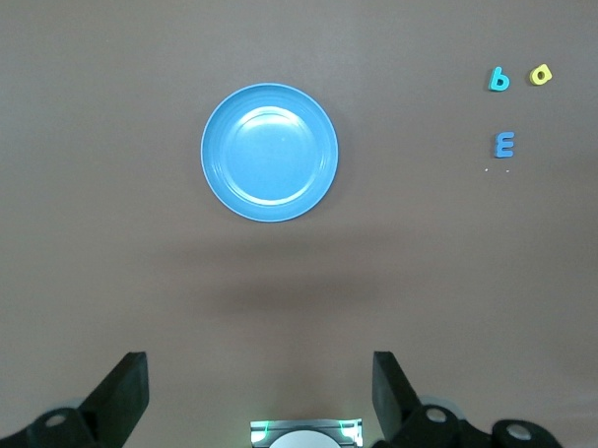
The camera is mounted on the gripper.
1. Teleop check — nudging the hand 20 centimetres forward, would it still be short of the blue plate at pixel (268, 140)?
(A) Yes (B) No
(A) Yes
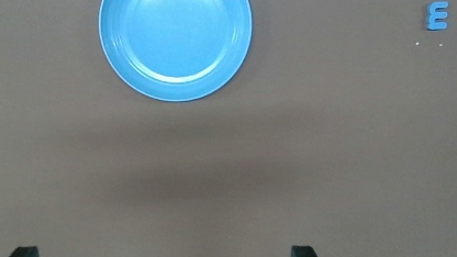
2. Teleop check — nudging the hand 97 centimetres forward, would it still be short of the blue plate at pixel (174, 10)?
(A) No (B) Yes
(A) No
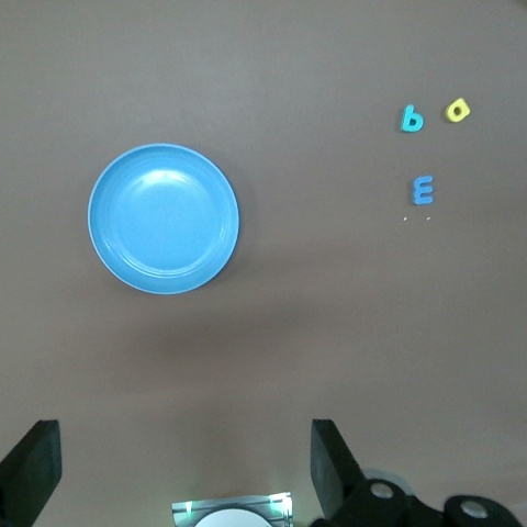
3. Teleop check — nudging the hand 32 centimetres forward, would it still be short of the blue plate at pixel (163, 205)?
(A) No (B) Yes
(B) Yes
